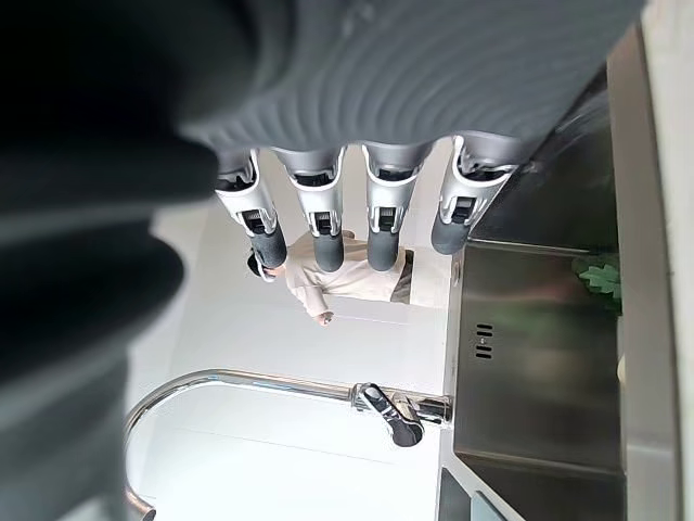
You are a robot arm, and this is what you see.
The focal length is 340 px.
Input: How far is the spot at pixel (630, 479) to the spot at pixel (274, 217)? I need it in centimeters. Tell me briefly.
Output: About 18.1 centimetres apart.
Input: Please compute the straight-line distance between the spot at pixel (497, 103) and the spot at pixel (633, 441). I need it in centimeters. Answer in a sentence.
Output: It's about 14.7 centimetres.
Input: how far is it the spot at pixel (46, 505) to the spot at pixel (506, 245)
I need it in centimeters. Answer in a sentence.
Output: They're about 51.6 centimetres apart.
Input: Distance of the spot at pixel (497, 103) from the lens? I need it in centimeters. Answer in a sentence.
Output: It's 6.0 centimetres away.
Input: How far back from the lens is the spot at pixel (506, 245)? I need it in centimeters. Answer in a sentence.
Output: It's about 47.6 centimetres away.
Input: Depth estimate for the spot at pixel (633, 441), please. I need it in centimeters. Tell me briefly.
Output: 13.2 centimetres.
